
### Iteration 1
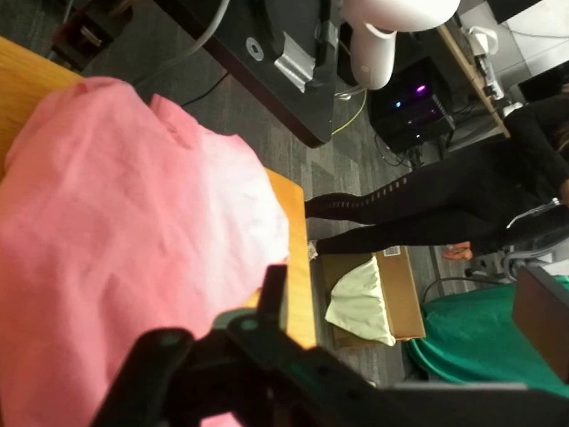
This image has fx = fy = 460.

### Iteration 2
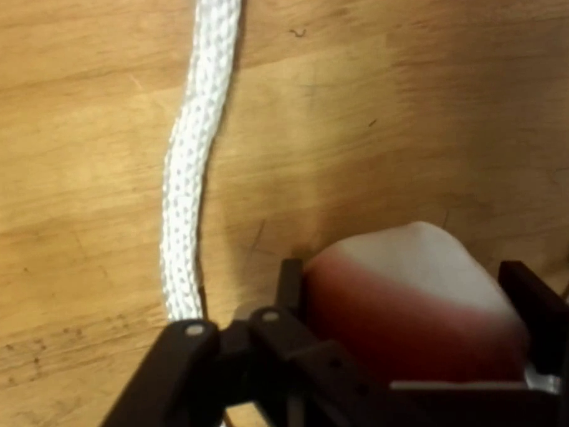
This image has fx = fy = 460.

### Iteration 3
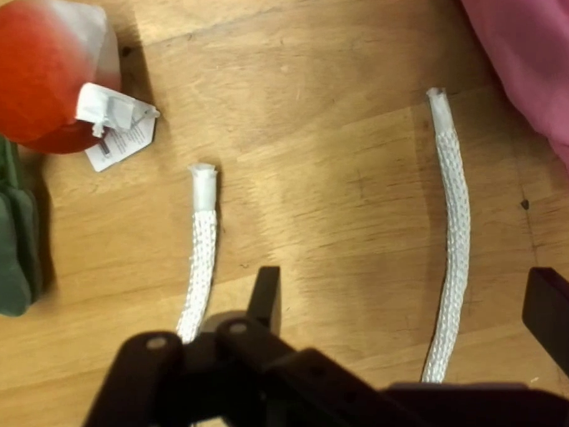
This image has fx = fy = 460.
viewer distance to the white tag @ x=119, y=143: 29.3 cm.
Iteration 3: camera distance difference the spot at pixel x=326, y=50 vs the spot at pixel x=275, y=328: 13.9 cm.
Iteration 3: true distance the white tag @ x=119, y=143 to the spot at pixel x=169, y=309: 11.2 cm.
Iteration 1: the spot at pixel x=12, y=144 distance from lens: 23.8 cm.
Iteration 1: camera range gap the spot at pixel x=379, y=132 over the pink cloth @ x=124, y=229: 281.5 cm.
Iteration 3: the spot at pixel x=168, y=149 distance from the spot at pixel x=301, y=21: 11.3 cm.
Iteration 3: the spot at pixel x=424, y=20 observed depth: 26.7 cm.
